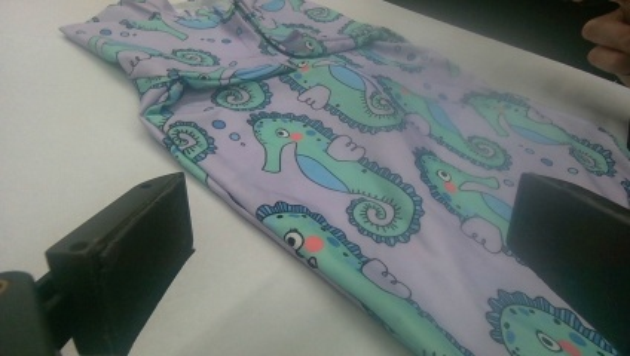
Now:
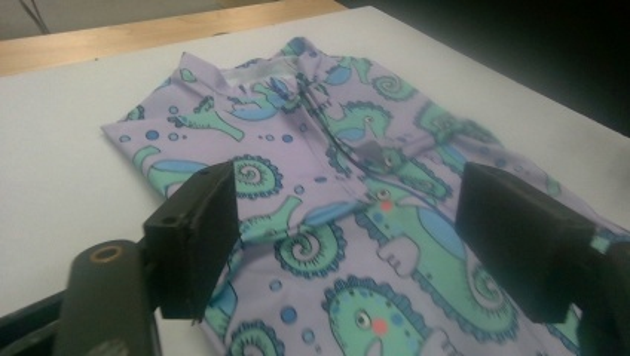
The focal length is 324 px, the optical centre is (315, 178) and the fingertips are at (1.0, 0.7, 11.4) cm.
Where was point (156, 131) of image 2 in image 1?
[109, 30]
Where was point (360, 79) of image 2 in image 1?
[293, 8]
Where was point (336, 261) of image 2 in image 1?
[263, 104]
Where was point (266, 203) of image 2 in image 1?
[204, 68]
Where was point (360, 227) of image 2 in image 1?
[283, 83]
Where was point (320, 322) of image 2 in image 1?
[245, 130]
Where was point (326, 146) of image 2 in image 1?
[258, 41]
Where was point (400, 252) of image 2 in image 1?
[315, 95]
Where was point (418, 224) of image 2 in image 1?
[329, 76]
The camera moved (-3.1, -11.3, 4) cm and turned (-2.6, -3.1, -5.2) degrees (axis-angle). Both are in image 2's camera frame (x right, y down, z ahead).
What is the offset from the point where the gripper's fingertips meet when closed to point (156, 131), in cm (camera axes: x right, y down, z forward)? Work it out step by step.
In image 1: (109, 30)
Lens distortion: small
Without the rotation = (109, 30) rotated by (2.6, 3.1, 5.2) degrees = (143, 0)
Disparity in y = 0 - 131 = -131 px
Pixels from centre = 0 - 178 = -178 px
Depth = (focal length * move down - pixels from centre * move ahead) / disparity = (324 * (-11.3) - (-178) * 4) / (-131) = (-3661.2 - (-712)) / (-131) = -2949.2 / (-131) = 22.5 cm
Right of the camera = (x - centre x) * depth / focal length = (156 - 315) * 22.5 / 324 = -11.0 cm
Down from the camera = (y - centre y) * depth / focal length = (131 - 178) * 22.5 / 324 = -3.3 cm
Offset = (right, down, depth) - fingertips = (-11.0, -3.3, 22.5) - (1.0, 0.7, 11.4) = (-12.0, -4.0, 11.1) cm
Between the fingers? no
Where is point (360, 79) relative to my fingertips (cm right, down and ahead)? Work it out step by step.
In image 1: (293, 8)
Lens distortion: small
Without the rotation = (293, 8) rotated by (2.6, 3.1, 5.2) degrees = (327, -12)
Disparity in y = -12 - 79 = -91 px
Pixels from centre = -12 - 178 = -190 px
Depth = (focal length * move down - pixels from centre * move ahead) / disparity = (324 * (-11.3) - (-190) * 4) / (-91) = (-3661.2 - (-760)) / (-91) = -2901.2 / (-91) = 31.9 cm
Right of the camera = (x - centre x) * depth / focal length = (360 - 315) * 31.9 / 324 = 4.4 cm
Down from the camera = (y - centre y) * depth / focal length = (79 - 178) * 31.9 / 324 = -9.7 cm
Offset = (right, down, depth) - fingertips = (4.4, -9.7, 31.9) - (1.0, 0.7, 11.4) = (3.4, -10.4, 20.5) cm
Between the fingers? no
